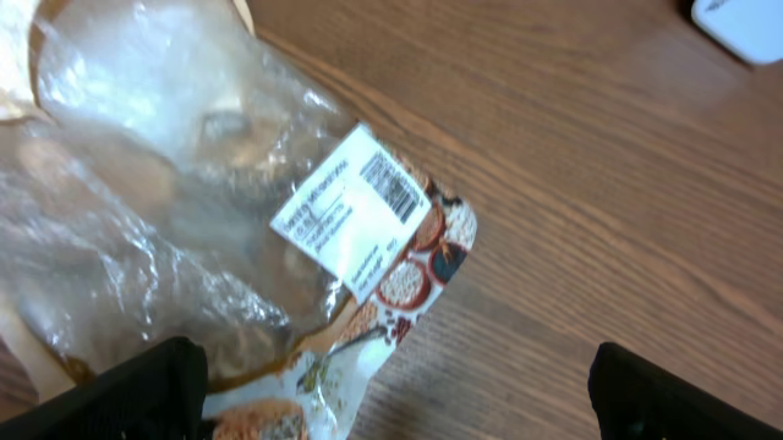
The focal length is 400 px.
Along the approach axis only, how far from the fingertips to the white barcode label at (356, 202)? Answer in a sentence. The along-axis distance from the fingertips to the white barcode label at (356, 202) works out to 4.8 cm.
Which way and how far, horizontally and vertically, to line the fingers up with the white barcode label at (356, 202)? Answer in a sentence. Relative to where the gripper currently aims, the white barcode label at (356, 202) lies 1.1 cm left and 2.1 cm up.
